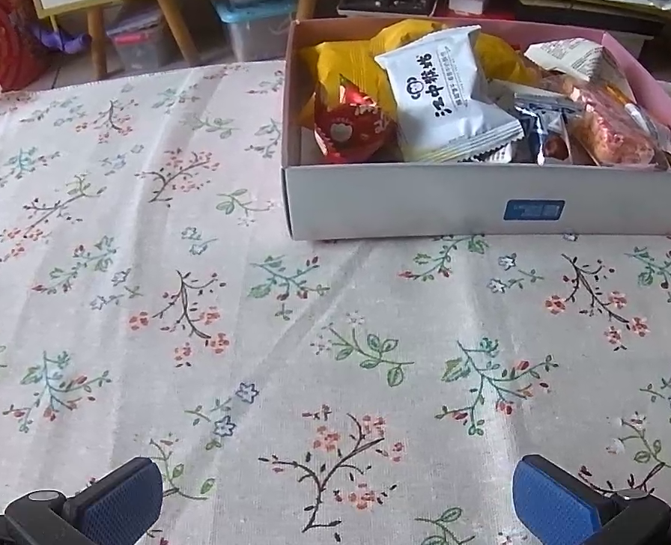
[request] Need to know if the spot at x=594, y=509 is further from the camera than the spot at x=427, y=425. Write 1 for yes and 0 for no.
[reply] 0
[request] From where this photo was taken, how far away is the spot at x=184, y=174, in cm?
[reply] 34.3
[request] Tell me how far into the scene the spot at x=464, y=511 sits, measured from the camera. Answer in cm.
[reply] 19.3
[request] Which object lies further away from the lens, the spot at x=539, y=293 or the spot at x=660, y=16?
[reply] spot at x=660, y=16
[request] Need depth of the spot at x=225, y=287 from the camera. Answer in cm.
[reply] 27.7
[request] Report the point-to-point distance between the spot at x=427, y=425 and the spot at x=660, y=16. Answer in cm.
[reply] 114.2
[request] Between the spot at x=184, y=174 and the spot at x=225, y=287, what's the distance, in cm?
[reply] 10.4
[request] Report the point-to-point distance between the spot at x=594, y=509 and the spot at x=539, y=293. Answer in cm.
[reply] 18.0
